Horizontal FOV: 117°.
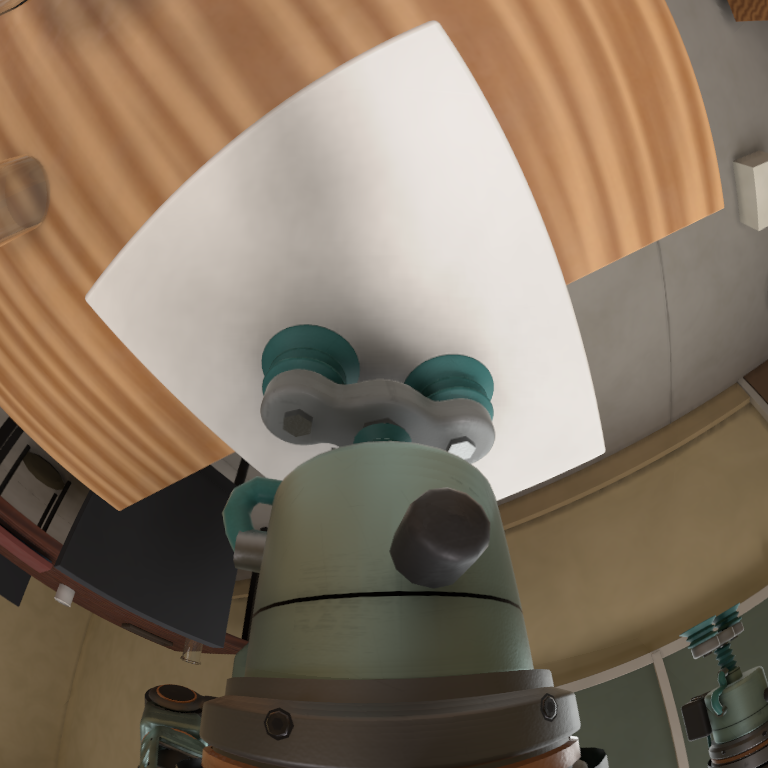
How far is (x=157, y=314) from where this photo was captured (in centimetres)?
10.7

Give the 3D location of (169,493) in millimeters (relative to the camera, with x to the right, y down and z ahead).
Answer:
(-557, 284, 838)

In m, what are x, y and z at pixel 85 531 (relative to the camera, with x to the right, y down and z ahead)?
(-0.632, 0.312, 0.576)

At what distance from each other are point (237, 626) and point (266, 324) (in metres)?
3.166

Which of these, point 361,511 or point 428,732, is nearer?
point 428,732

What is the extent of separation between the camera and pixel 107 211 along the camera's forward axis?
0.836 feet

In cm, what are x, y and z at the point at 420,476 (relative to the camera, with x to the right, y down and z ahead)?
(0.6, 1.6, 6.3)

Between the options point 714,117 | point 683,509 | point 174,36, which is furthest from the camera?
point 683,509

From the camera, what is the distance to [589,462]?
71.69 inches

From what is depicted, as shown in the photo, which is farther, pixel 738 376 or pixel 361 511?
pixel 738 376

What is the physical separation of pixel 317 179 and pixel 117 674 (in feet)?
16.172

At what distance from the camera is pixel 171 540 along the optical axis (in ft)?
2.539

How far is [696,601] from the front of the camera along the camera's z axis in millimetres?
1067

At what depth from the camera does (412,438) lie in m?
0.107

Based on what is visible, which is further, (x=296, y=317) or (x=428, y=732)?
(x=296, y=317)

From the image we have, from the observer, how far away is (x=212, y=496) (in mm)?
970

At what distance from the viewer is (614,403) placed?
1564 mm

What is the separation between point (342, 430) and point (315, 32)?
286mm

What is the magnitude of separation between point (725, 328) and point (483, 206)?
207.6cm

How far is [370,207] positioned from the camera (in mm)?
91

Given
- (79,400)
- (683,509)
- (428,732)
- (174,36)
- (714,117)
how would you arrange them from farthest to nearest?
(683,509) → (714,117) → (79,400) → (174,36) → (428,732)

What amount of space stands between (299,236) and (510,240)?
5.9 cm

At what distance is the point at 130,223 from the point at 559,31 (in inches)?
15.79
